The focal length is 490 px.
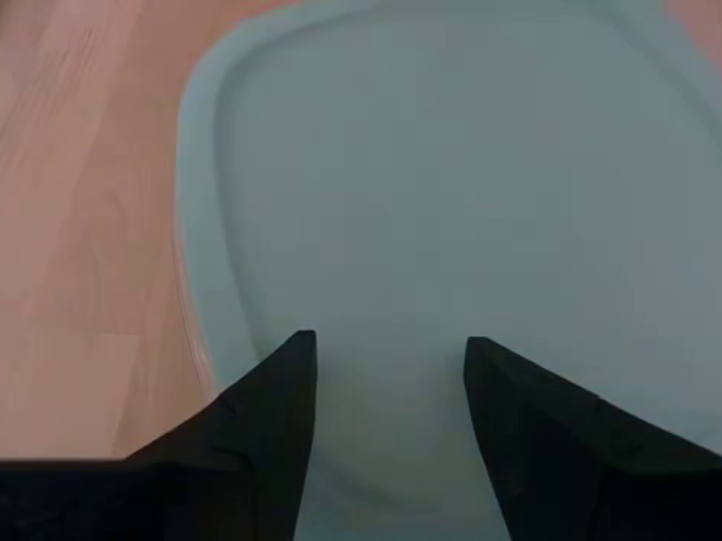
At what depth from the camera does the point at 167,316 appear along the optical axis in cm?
17.9

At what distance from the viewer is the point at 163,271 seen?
7.30 inches

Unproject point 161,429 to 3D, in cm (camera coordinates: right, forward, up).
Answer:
(-6.8, 16.4, -5.4)

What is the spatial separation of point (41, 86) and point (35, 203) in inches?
2.43

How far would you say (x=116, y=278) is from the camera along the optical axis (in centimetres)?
18.3

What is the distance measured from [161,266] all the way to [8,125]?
0.101 m

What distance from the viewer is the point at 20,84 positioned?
0.708 ft

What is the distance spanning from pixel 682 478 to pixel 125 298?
0.179 m

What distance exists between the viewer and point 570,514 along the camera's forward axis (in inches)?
2.61

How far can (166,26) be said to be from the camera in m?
0.232

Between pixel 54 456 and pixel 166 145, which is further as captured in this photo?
pixel 166 145

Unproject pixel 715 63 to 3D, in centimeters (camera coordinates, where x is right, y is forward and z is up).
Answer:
(16.7, 23.3, 9.8)

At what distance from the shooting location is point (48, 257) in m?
0.185

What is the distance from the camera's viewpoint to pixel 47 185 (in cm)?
19.7

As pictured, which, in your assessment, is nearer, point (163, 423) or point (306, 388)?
point (306, 388)

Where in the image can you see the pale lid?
(495, 226)

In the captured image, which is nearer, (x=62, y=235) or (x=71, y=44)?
(x=62, y=235)

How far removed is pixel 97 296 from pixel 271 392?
135mm
